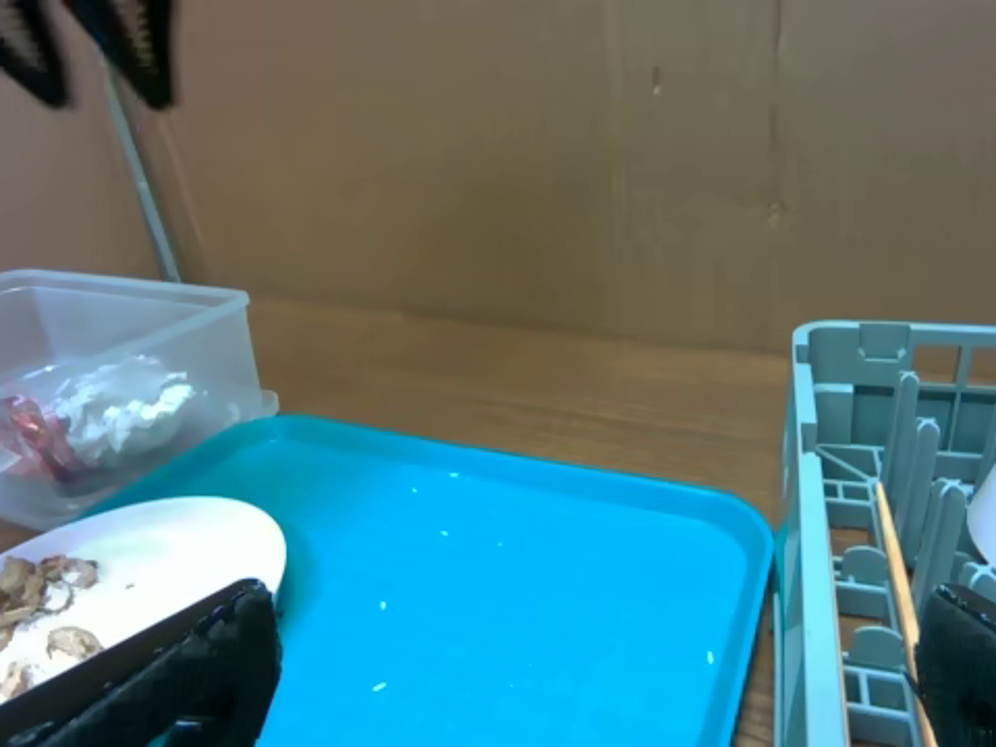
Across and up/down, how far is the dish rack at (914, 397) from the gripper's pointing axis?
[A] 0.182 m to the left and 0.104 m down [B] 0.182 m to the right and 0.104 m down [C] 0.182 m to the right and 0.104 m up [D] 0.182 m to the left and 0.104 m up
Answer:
[B] 0.182 m to the right and 0.104 m down
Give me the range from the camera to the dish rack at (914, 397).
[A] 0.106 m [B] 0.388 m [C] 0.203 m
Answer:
[B] 0.388 m
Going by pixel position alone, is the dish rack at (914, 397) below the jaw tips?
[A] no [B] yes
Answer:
[A] no
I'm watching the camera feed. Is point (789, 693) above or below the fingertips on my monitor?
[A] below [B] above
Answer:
[A] below
